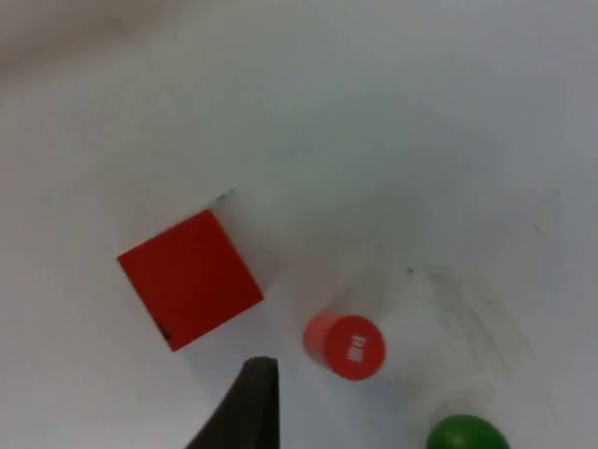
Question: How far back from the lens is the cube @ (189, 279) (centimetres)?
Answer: 25.7 cm

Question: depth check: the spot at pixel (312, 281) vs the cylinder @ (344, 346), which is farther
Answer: the spot at pixel (312, 281)

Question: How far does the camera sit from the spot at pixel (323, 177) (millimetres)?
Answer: 328 mm

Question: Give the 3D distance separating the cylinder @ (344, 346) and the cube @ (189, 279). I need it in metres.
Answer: 0.076 m

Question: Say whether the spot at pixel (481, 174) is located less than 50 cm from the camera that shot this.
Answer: yep

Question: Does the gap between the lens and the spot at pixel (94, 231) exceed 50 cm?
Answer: nope

